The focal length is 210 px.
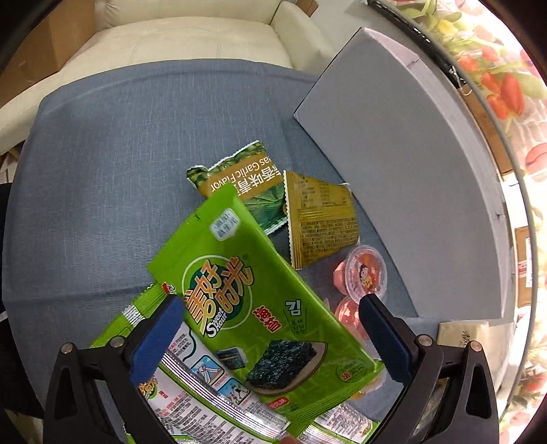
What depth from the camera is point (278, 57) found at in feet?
1.83

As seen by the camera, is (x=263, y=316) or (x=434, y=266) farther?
(x=434, y=266)

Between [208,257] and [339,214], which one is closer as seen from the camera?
[208,257]

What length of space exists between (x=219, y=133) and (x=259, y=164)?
5.5cm

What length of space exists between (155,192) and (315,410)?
0.596 ft

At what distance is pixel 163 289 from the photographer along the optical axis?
0.383ft

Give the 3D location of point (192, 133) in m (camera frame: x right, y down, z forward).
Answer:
(-0.065, -0.086, 0.153)

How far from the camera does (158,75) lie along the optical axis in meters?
0.15

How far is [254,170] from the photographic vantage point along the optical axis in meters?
0.14

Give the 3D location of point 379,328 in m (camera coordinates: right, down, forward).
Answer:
(0.051, 0.043, 0.081)

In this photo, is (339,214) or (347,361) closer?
(347,361)

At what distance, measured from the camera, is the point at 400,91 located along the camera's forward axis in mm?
98

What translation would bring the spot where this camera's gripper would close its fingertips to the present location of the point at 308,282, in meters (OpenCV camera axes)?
(0.030, 0.001, 0.034)

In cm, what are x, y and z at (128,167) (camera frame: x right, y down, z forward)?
(-11.1, -5.4, 13.1)

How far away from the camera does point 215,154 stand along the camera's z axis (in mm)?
157

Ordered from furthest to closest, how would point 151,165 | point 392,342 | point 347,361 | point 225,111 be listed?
1. point 225,111
2. point 151,165
3. point 347,361
4. point 392,342

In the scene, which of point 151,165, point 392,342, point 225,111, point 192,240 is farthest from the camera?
point 225,111

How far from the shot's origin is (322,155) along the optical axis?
19.5 centimetres

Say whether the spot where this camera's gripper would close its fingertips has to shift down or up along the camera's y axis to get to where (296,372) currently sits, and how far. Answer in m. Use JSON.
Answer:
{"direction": "down", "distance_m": 0.038}

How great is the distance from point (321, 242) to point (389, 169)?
3.38 inches

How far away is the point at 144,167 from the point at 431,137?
0.21 m

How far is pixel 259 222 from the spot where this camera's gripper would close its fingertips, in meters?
0.05

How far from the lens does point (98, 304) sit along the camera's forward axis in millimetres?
106

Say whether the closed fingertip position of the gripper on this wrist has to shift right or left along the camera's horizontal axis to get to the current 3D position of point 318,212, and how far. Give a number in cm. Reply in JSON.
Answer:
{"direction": "right", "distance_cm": 3.4}

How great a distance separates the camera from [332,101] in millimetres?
147

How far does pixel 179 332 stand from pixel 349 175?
191mm

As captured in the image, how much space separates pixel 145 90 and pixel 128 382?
9.09 inches
